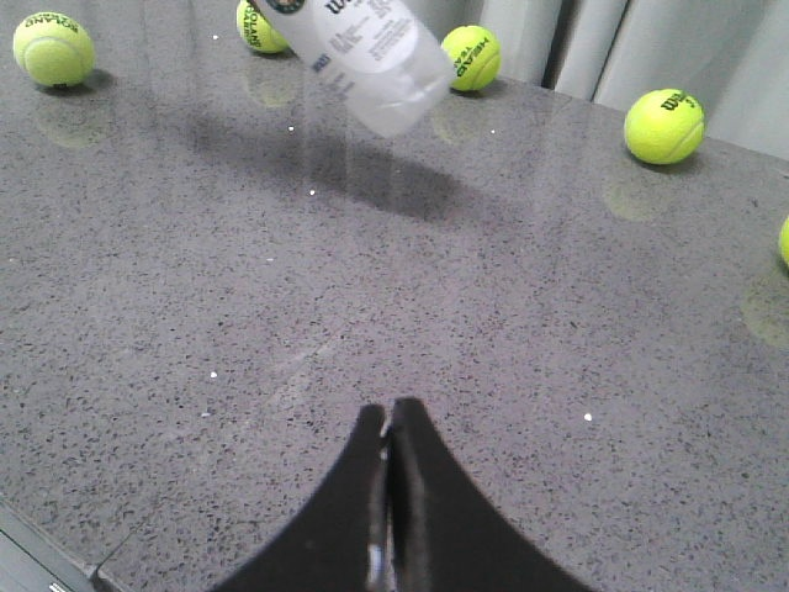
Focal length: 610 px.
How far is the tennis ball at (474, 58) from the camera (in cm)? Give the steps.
Real span ≈ 6.3 cm
Edges: (466, 26), (481, 87)
Span in pixels = √((481 − 466)² + (87 − 26)²) = 63 px
Distance from the camera = focal length × real span ÷ span in pixels = 610 × 6.3 ÷ 63 = 61.0 cm
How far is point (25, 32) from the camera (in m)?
0.560
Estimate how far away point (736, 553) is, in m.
0.291
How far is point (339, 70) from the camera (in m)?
0.398
